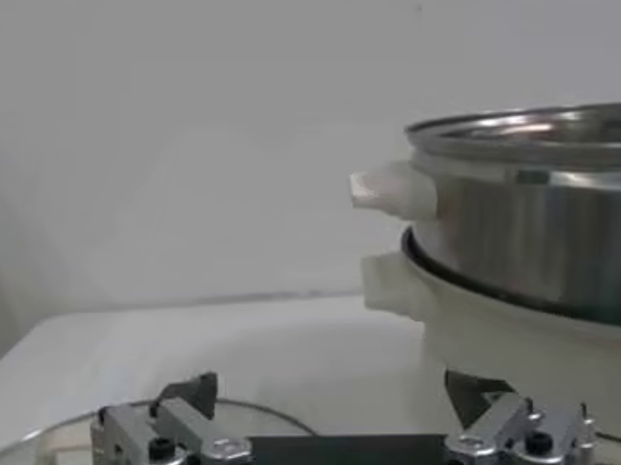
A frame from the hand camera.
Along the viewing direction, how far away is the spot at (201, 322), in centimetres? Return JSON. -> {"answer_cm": 63.3}
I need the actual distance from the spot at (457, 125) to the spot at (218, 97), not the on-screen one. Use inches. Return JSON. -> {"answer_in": 12.2}
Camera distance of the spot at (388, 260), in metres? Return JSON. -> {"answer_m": 0.359}
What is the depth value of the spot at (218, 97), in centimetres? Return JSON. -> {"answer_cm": 62.9}
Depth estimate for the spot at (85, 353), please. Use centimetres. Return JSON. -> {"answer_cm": 57.3}
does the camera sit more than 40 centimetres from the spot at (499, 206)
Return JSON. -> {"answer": false}
